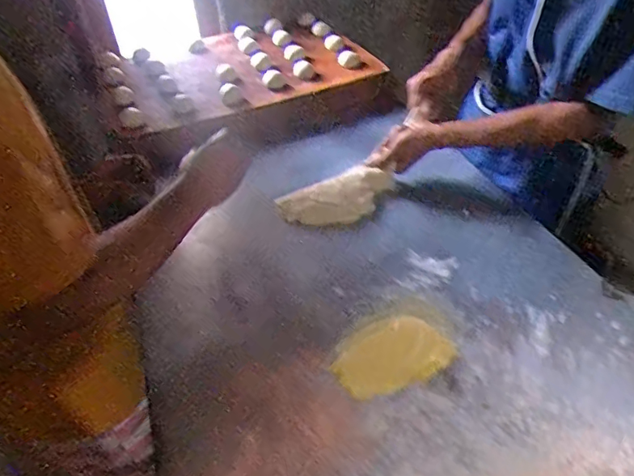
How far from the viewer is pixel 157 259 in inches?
26.02

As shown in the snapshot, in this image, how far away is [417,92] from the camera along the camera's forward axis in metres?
0.945

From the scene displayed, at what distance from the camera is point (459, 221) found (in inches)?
34.53

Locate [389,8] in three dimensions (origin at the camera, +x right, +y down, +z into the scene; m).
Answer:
(0.211, -0.667, 1.476)

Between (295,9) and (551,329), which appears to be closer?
(551,329)

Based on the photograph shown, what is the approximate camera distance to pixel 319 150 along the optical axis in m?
1.192

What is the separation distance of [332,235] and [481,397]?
0.354 m

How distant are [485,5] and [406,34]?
53.4 cm

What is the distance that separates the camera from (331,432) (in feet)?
1.890

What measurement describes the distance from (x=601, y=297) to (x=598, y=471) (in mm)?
262

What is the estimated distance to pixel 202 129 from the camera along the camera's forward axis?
97.8 centimetres

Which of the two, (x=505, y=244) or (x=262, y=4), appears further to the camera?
(x=262, y=4)

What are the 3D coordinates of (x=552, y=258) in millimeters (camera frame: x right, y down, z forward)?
(360, 31, 775)

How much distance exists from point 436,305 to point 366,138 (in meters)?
0.653

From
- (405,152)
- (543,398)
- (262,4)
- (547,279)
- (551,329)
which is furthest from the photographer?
(262,4)

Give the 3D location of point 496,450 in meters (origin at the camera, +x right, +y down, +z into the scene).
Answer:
(0.197, 0.232, 0.554)

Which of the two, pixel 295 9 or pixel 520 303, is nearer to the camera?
pixel 520 303

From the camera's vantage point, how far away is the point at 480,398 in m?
0.600

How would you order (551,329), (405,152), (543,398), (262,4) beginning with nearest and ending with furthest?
(543,398)
(551,329)
(405,152)
(262,4)

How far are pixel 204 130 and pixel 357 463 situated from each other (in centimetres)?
67.4

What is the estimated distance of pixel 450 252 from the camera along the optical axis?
802 mm

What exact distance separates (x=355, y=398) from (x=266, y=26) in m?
1.149

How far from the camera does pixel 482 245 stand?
814 millimetres
